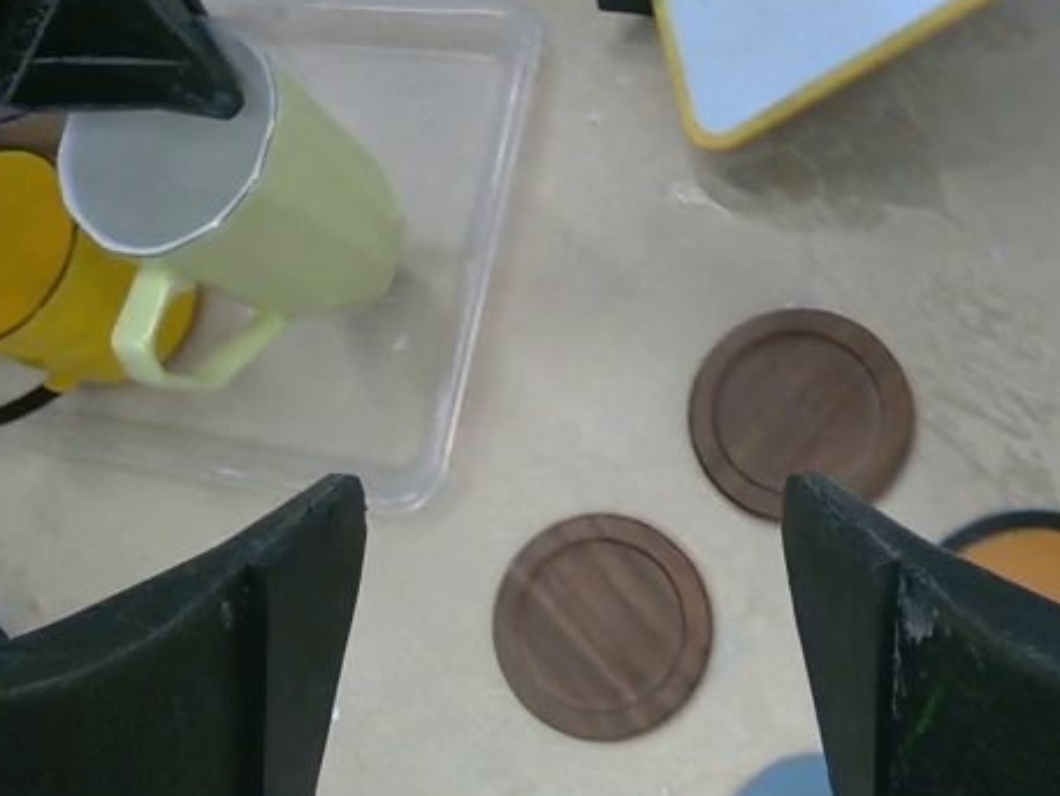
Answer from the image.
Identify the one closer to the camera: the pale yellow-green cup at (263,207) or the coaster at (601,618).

The pale yellow-green cup

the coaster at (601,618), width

8.9 cm

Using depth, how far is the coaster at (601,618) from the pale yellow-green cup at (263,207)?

20.4 cm

